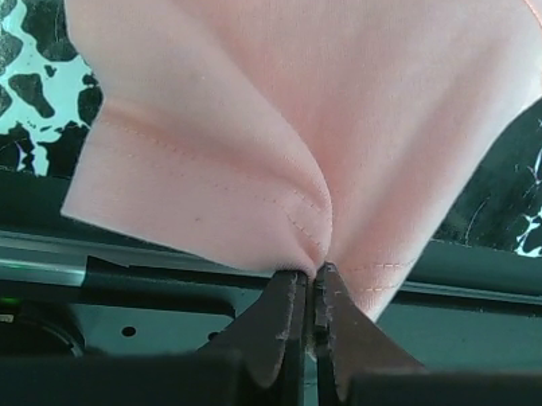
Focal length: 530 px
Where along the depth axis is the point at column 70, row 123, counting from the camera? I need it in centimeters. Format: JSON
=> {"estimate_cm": 19.9}
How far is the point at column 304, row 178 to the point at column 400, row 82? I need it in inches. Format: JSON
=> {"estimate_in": 2.8}
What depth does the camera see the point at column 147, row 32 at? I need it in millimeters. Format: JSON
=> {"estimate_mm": 156}
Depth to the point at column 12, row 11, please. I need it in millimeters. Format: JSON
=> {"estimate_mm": 176}
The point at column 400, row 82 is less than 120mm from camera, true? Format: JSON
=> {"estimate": false}
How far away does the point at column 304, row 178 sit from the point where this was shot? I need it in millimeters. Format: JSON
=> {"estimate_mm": 147}
